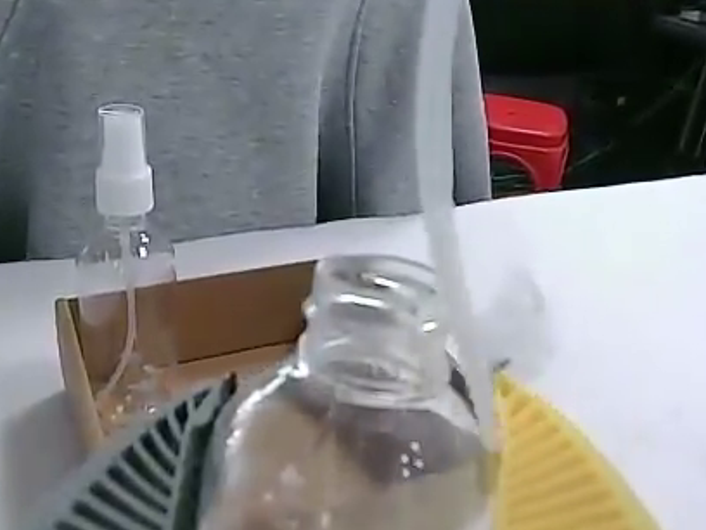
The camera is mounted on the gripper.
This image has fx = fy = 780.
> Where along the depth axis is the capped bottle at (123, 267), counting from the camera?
32.6 centimeters
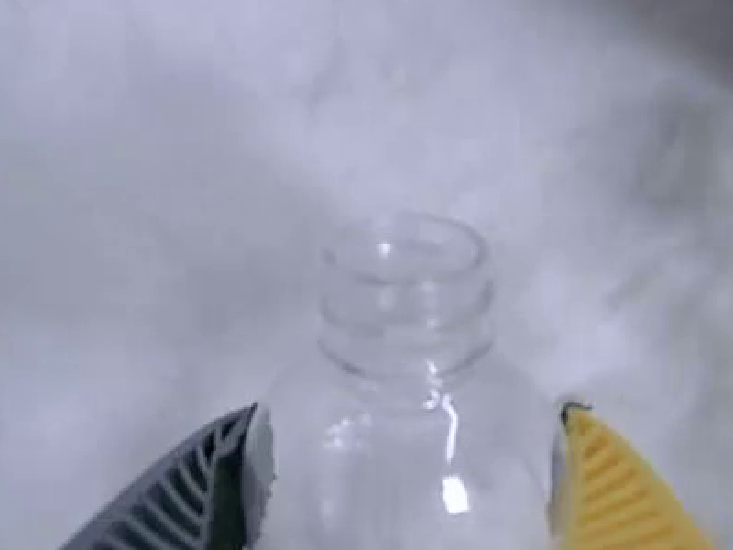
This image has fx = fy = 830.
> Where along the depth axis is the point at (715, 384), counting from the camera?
15.3 centimeters
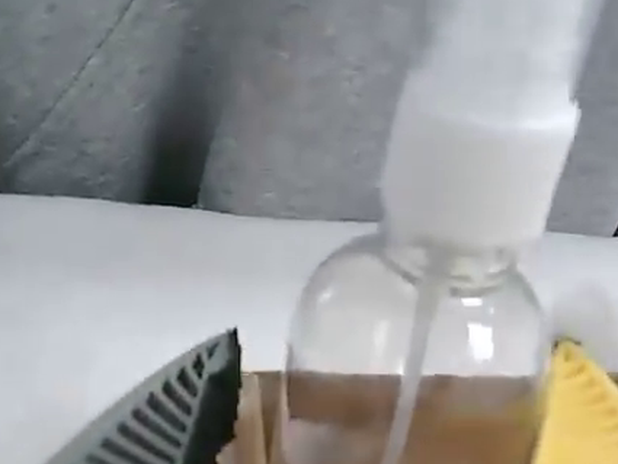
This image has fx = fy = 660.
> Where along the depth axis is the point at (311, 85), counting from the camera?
27.6 centimeters
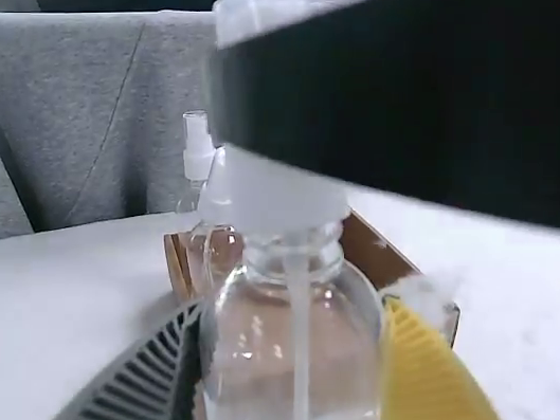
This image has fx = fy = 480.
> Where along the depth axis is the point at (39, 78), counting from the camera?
41.7 centimeters
